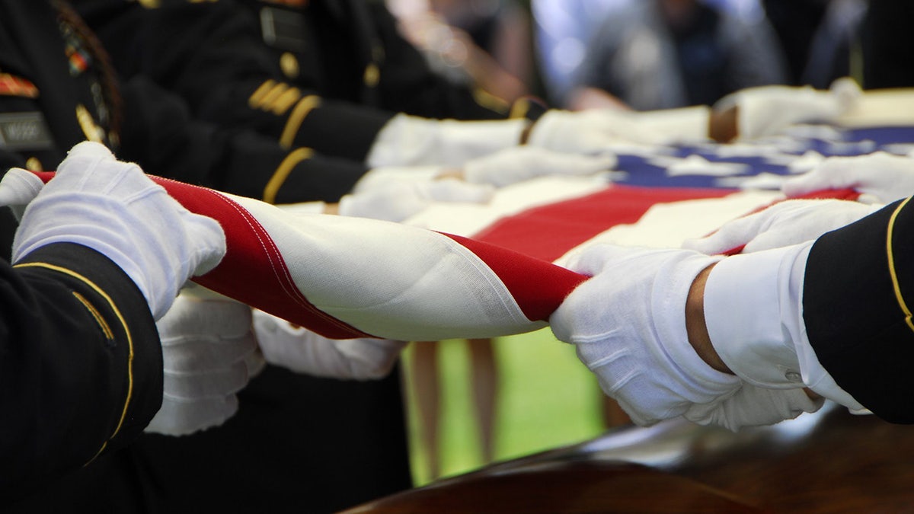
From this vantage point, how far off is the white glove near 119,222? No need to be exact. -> approximately 89 cm
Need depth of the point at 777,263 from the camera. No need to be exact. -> approximately 91 cm
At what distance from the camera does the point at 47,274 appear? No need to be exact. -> approximately 85 cm
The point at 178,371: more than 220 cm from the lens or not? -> no
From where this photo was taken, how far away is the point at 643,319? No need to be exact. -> approximately 94 cm
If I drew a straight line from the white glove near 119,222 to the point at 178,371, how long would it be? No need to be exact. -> approximately 22 cm
